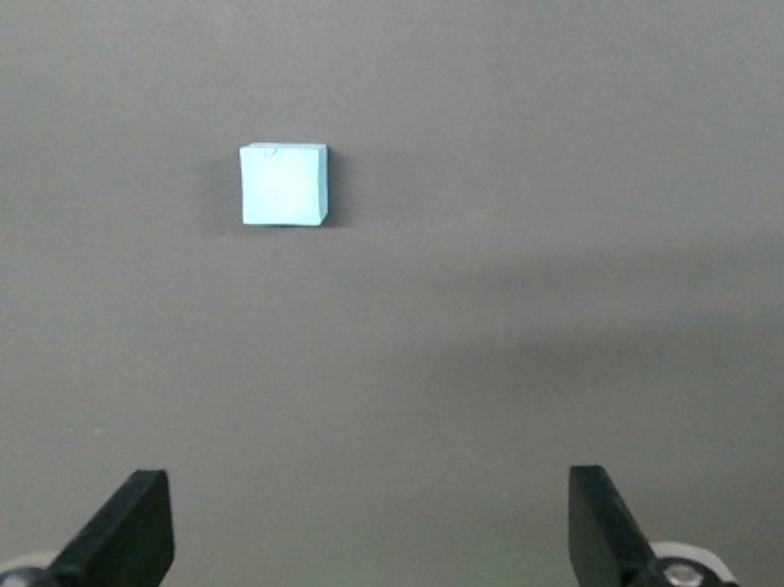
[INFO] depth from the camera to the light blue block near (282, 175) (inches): 21
